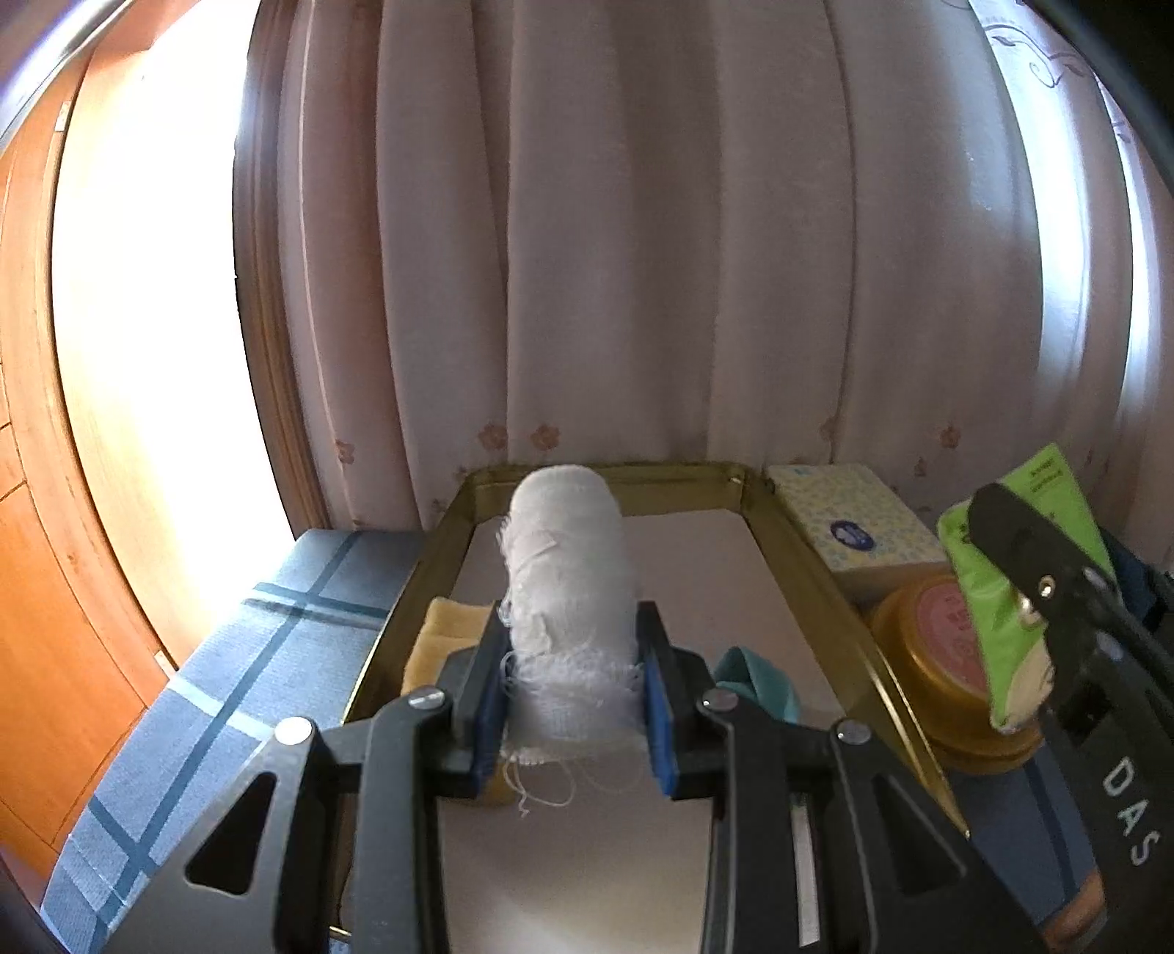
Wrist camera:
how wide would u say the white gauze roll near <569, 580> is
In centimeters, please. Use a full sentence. The white gauze roll near <569, 580> measures 3.4 cm across.
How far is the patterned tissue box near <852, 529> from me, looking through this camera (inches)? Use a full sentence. In camera coordinates, the patterned tissue box near <852, 529> has a depth of 8.4 in.
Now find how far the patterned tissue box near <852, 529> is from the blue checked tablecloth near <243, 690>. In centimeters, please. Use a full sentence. The distance of the blue checked tablecloth near <243, 690> from the patterned tissue box near <852, 529> is about 35.2 cm.
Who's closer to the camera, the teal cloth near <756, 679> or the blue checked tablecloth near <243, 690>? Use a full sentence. Of the teal cloth near <756, 679> and the blue checked tablecloth near <243, 690>, the one in front from the camera's view is the teal cloth.
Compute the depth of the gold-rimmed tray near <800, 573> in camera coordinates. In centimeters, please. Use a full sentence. In camera coordinates, the gold-rimmed tray near <800, 573> has a depth of 21.5 cm.
